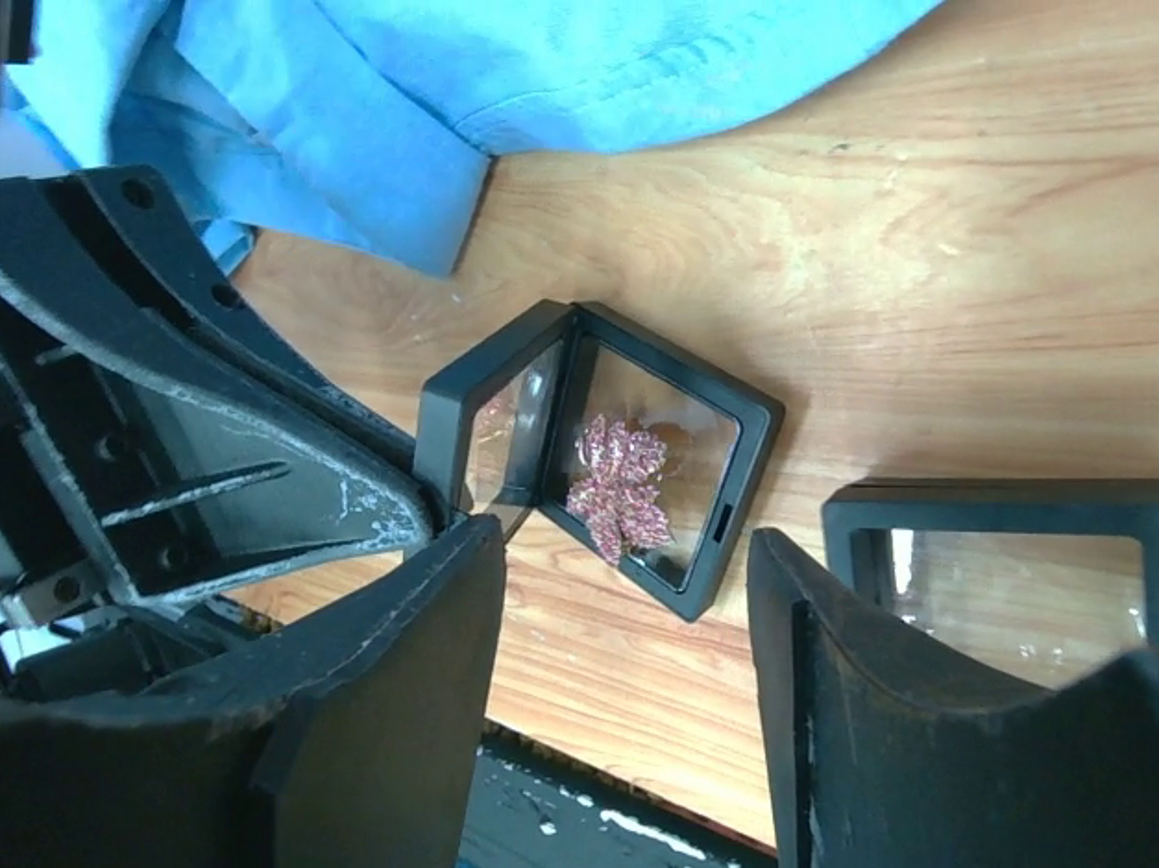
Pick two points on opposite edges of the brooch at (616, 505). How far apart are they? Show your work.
Real size ≈ 4.0 cm
Edges: (612, 421), (620, 557)
Apparent size = sqrt((620 - 612)^2 + (557 - 421)^2) = 136 px
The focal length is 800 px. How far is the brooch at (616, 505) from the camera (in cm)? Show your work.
Depth = focal length * real size / apparent size = 800 * 4.0 / 136 = 23.5 cm
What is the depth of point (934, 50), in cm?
16.6
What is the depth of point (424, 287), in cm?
27.9
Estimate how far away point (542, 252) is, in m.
0.243
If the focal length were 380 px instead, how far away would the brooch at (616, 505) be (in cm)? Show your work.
Depth = focal length * real size / apparent size = 380 * 4.0 / 136 = 11.2 cm
